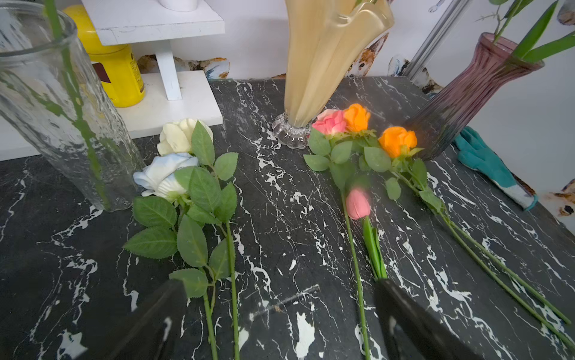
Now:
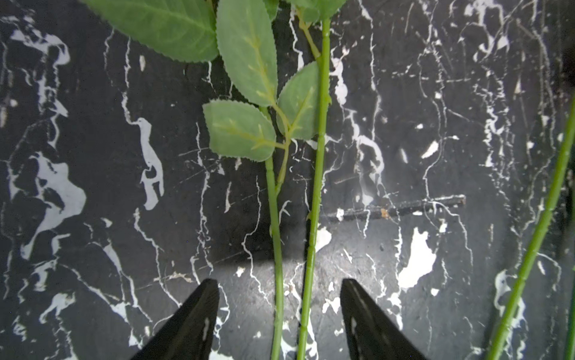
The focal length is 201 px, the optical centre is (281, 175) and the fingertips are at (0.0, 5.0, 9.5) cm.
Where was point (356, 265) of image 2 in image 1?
[267, 350]
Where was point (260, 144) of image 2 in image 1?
[200, 287]
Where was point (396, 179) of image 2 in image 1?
[279, 286]
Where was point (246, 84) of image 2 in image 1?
[191, 259]
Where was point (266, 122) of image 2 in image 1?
[202, 274]
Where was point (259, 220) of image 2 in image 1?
[202, 336]
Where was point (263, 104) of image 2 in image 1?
[200, 266]
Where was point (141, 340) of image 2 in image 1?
out of view
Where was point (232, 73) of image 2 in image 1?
[184, 256]
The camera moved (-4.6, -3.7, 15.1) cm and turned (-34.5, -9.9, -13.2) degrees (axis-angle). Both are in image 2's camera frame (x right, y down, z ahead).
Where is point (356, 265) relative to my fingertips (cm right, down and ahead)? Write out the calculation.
Same point in image 1: (267, 350)
Lens distortion: small
Without the rotation = (267, 350) rotated by (34.5, 9.9, 13.2) degrees = (284, 196)
Shift in x = 284 - 356 = -72 px
Pixels from centre = 284 - 281 = 3 px
Depth = (focal length · move right - pixels from centre · move ahead) / shift = (201 · (-4.6) - 3 · 15.1) / (-72) = (-924.6 - 45.3) / (-72) = -969.9 / (-72) = 13.5 cm
Right of the camera ≈ 5.1 cm
Down from the camera ≈ 5.6 cm
From the fingertips = (right, down, depth) - fingertips = (5.1, 5.6, 13.5) - (0.0, 5.0, 9.5) = (5.1, 0.6, 4.0) cm
Would the fingertips close on that exact spot? no
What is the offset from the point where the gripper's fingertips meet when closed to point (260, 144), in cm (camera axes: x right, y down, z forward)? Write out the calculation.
Same point in image 1: (200, 287)
Lens distortion: small
Without the rotation = (200, 287) rotated by (34.5, 9.9, 13.2) degrees = (238, 141)
Shift in x = 238 - 260 = -22 px
Pixels from centre = 238 - 281 = -43 px
Depth = (focal length · move right - pixels from centre · move ahead) / shift = (201 · (-4.6) - (-43) · 15.1) / (-22) = (-924.6 - (-649.3)) / (-22) = -275.3 / (-22) = 12.5 cm
Right of the camera = (x - centre x) · depth / focal length = (260 - 281) · 12.5 / 201 = -1.3 cm
Down from the camera = (y - centre y) · depth / focal length = (144 - 175) · 12.5 / 201 = -1.9 cm
From the fingertips = (right, down, depth) - fingertips = (-1.3, -1.9, 12.5) - (0.0, 5.0, 9.5) = (-1.3, -6.9, 3.0) cm
Would the fingertips close on that exact spot? no
